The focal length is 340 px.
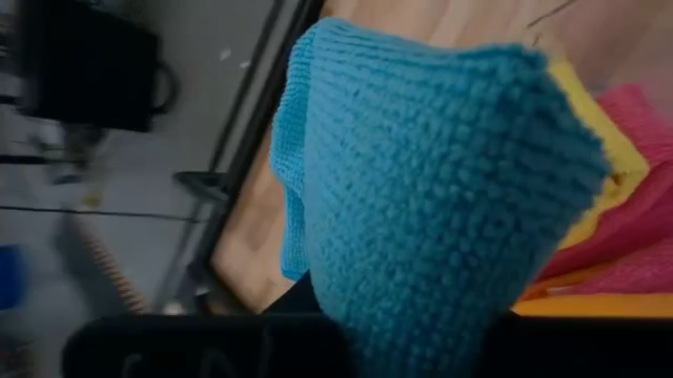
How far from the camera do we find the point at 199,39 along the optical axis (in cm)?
182.5

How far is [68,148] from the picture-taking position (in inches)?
99.72

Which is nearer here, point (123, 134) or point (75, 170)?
point (123, 134)

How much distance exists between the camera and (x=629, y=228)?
0.701 feet

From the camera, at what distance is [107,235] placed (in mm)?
2382

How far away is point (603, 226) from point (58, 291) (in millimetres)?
3700

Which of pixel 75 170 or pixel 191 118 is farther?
pixel 75 170

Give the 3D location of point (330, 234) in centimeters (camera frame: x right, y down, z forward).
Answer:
(-0.2, 0.9, 7.1)

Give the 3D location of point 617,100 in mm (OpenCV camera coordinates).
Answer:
(181, -60, 219)

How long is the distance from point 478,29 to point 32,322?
168.55 inches

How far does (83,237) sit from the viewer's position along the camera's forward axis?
2.575 meters

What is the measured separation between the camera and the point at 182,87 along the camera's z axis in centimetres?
189.9

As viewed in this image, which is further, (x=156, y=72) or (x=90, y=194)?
(x=90, y=194)

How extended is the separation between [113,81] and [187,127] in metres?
0.419

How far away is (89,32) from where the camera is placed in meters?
1.623

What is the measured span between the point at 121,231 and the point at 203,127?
107.1 centimetres

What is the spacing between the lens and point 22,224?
10.566ft

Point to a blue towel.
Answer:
(442,180)
